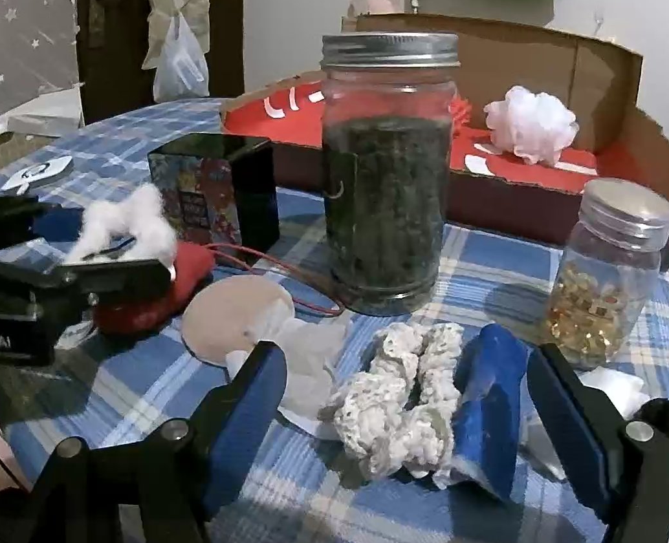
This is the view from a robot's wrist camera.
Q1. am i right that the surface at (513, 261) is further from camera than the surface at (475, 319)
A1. yes

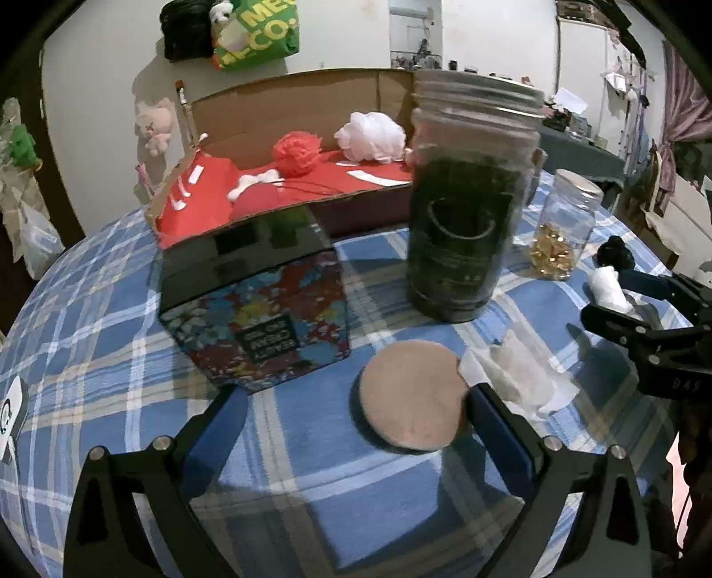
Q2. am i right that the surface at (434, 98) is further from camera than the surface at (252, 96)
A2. no

